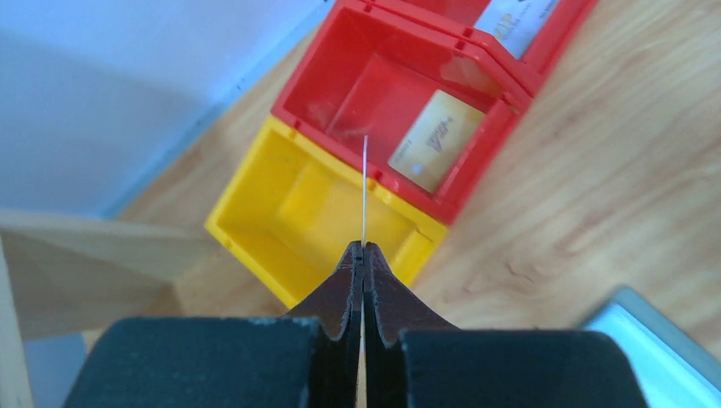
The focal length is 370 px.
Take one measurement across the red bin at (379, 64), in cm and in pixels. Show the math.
True span ≈ 18.2 cm
Edge pixels: (312, 41), (493, 155)
Span in pixels = √((493 − 312)² + (155 − 41)²) = 214 px
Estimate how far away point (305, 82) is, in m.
0.329
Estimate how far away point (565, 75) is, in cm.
30.8
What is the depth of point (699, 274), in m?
0.256
